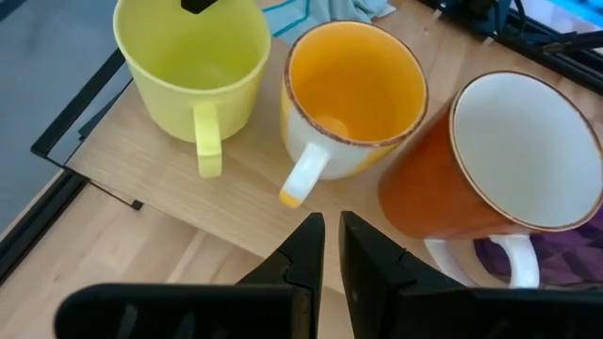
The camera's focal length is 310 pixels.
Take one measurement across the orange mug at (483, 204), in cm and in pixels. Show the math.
Physical size ≈ 13.1 cm
Edge pixels: (435, 260), (572, 104)
Apparent size = √((572 - 435)² + (260 - 104)²) = 208 px
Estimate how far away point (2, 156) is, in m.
1.162
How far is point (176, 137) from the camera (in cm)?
23.8
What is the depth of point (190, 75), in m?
0.252
